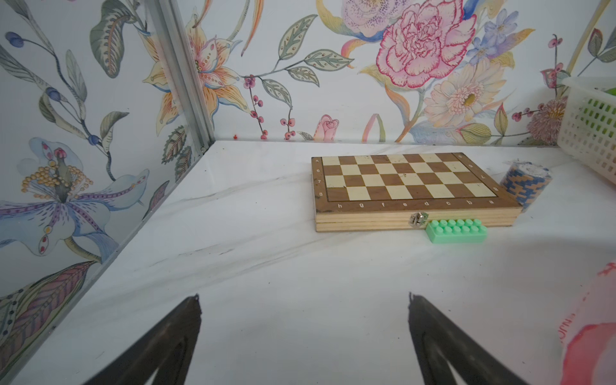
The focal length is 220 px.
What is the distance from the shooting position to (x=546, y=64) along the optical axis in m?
0.378

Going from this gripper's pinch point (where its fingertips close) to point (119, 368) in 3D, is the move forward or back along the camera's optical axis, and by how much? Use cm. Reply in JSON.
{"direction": "back", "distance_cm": 3.6}

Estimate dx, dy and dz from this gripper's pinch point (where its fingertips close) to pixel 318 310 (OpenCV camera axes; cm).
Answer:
(1.2, 5.2, 9.7)

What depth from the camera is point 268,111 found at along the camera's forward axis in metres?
0.465

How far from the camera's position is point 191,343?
89mm

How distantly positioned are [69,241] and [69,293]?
0.057 m

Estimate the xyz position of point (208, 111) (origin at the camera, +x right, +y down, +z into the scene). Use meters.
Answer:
(-0.213, -0.155, 0.473)

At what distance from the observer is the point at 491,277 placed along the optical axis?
212 millimetres

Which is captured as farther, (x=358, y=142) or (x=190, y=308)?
(x=358, y=142)

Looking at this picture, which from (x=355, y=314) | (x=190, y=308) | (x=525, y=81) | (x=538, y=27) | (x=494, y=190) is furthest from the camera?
(x=525, y=81)

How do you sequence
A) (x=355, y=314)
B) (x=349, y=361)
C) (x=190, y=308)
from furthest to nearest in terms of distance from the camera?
(x=355, y=314), (x=349, y=361), (x=190, y=308)

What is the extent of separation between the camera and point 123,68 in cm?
31.3

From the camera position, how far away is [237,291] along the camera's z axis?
207 mm

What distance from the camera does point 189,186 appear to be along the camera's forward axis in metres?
0.332

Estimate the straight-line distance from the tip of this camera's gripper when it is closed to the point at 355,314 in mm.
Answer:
116

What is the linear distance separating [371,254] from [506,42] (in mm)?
425

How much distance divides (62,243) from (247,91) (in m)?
0.354

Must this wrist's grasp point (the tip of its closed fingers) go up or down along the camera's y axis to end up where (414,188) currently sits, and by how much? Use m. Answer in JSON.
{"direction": "up", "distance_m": 0.050}

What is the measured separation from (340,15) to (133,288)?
45.7 centimetres

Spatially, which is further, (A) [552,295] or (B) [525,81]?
(B) [525,81]

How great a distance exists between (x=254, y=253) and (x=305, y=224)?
68mm

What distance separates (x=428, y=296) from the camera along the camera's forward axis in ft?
0.653

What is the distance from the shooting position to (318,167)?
0.309m

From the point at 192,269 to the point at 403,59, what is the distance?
1.486 ft

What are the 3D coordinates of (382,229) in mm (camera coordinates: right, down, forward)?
(93, 47, 259)

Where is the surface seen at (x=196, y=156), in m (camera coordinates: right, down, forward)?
(-0.244, -0.066, 0.484)

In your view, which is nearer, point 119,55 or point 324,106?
point 119,55
